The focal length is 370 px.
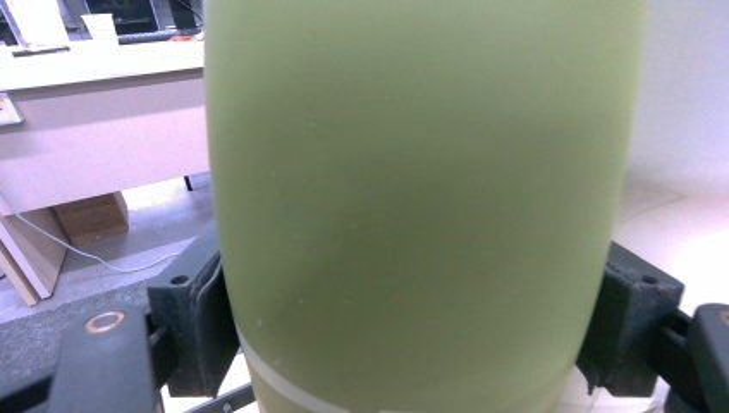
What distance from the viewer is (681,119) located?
0.264 ft

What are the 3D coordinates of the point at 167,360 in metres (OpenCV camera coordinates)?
(-0.036, 0.028, 0.068)

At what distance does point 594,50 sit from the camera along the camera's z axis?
4.5 centimetres

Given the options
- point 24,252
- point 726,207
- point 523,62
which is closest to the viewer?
point 523,62

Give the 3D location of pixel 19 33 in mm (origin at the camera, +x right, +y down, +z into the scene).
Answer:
(-1041, -523, 1123)

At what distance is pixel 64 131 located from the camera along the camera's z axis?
1.100 m

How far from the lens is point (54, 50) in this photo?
1139 mm

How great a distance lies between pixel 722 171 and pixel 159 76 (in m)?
1.348

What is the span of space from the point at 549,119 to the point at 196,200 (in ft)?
6.587

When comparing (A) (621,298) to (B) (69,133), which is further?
(B) (69,133)

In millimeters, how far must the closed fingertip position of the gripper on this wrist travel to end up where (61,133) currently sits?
1360

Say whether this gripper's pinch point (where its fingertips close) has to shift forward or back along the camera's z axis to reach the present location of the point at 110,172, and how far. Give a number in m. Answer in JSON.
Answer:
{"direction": "forward", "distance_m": 1.104}

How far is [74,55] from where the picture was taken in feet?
3.572

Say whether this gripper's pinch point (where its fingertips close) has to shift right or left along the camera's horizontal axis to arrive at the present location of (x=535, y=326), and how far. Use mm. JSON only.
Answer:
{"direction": "right", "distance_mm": 17}

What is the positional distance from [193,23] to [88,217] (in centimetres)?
91.1

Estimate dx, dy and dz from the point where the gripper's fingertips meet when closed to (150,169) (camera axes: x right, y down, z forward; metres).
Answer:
(-0.743, -0.135, 1.159)

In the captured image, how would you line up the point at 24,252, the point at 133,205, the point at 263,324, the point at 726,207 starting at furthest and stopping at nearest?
the point at 133,205 > the point at 24,252 > the point at 726,207 > the point at 263,324

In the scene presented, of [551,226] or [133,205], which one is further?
[133,205]

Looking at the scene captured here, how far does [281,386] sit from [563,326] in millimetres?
50

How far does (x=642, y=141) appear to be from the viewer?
8.6 centimetres

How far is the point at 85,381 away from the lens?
0.051 meters

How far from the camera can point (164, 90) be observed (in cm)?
117.7

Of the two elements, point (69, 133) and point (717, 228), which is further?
point (69, 133)

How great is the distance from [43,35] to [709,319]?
5.279 ft

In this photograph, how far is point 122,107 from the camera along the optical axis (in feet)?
3.752

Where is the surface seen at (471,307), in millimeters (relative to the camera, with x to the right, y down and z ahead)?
(15, 14, 52)
